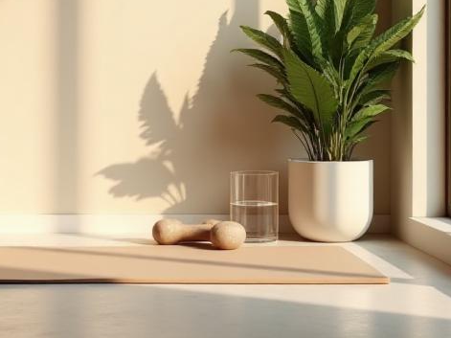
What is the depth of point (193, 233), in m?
2.844
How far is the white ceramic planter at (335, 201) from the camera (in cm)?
292.0
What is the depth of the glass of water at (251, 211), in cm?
291.4
